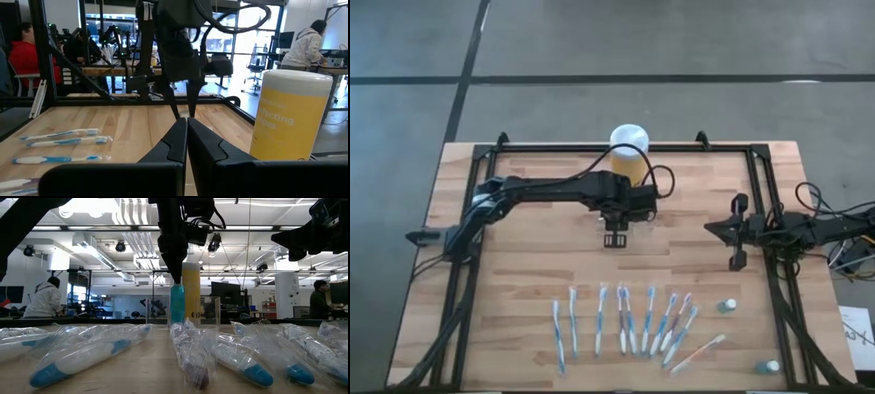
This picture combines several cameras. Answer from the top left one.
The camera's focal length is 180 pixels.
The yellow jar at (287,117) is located twenty-six centimetres from the end effector's fingertips.
